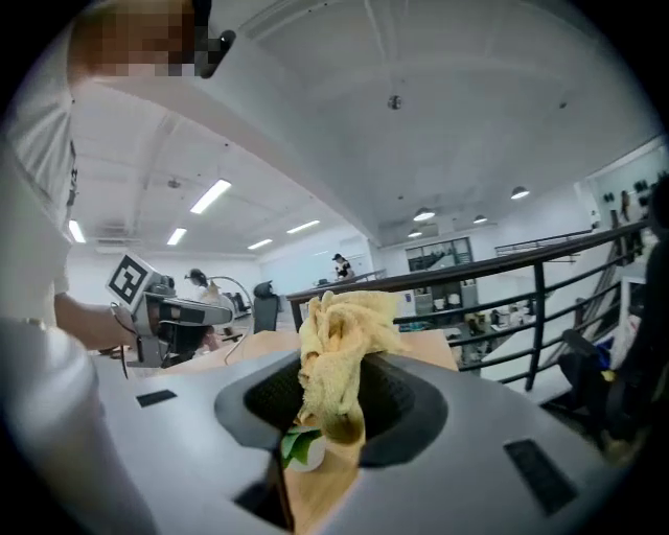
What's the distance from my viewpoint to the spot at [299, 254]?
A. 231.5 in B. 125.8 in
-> A. 231.5 in
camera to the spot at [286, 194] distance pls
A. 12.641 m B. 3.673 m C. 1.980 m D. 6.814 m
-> B. 3.673 m
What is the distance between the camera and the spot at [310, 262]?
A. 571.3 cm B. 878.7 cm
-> A. 571.3 cm
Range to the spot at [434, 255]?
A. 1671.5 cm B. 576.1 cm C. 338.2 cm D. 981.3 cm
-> B. 576.1 cm
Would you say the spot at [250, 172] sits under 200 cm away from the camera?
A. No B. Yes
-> A. No
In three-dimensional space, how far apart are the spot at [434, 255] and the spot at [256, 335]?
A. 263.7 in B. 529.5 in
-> A. 263.7 in
